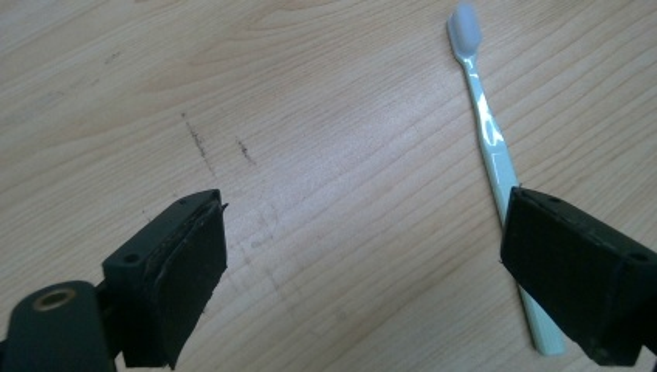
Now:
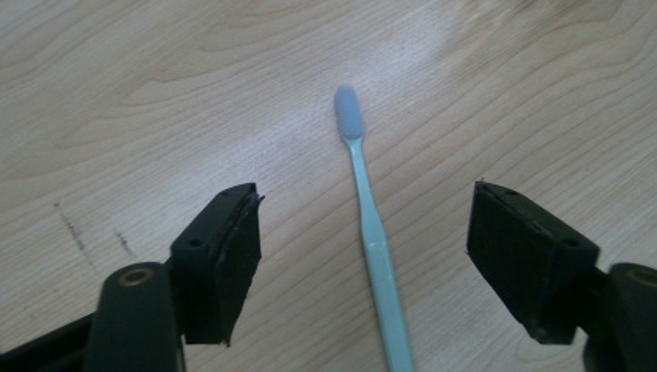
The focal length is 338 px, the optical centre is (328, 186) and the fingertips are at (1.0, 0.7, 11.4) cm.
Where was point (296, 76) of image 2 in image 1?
[412, 6]
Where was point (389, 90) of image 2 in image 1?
[496, 18]
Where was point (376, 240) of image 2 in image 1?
[495, 148]
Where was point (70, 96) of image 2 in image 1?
[205, 22]
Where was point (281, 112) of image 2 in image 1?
[397, 36]
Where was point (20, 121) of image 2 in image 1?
[159, 43]
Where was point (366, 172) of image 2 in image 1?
[481, 86]
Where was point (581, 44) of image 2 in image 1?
out of view
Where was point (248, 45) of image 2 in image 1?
out of view
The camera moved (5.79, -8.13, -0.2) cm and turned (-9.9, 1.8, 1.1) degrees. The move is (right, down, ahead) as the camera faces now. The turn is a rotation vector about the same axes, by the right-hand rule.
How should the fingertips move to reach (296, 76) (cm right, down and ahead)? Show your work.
In image 1: (412, 6)
Lens distortion: small
With the camera's turn undone = (412, 6) rotated by (9.9, -1.8, -1.1) degrees = (406, -77)
Parallax in y = -77 - 76 = -153 px
Pixels from centre = -77 - 186 = -263 px
Depth = (focal length × move down - pixels from centre × move ahead) / parallax = (338 × (-8.13) - (-263) × (-0.2)) / (-153) = (-2747.94 - 52.6) / (-153) = -2800.54 / (-153) = 18.3 cm
Right of the camera = (x - centre x) × depth / focal length = (296 - 328) × 18.3 / 338 = -1.7 cm
Down from the camera = (y - centre y) × depth / focal length = (76 - 186) × 18.3 / 338 = -6.0 cm
From the fingertips = (right, down, depth) - fingertips = (-1.7, -6.0, 18.3) - (1.0, 0.7, 11.4) = (-2.7, -6.7, 6.9) cm
Between the fingers? no
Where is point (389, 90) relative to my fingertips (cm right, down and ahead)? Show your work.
In image 1: (496, 18)
Lens distortion: small
With the camera's turn undone = (496, 18) rotated by (9.9, -1.8, -1.1) degrees = (497, -63)
Parallax in y = -63 - 90 = -153 px
Pixels from centre = -63 - 186 = -249 px
Depth = (focal length × move down - pixels from centre × move ahead) / parallax = (338 × (-8.13) - (-249) × (-0.2)) / (-153) = (-2747.94 - 49.8) / (-153) = -2797.74 / (-153) = 18.3 cm
Right of the camera = (x - centre x) × depth / focal length = (389 - 328) × 18.3 / 338 = 3.3 cm
Down from the camera = (y - centre y) × depth / focal length = (90 - 186) × 18.3 / 338 = -5.2 cm
From the fingertips = (right, down, depth) - fingertips = (3.3, -5.2, 18.3) - (1.0, 0.7, 11.4) = (2.3, -5.9, 6.9) cm
Between the fingers? no
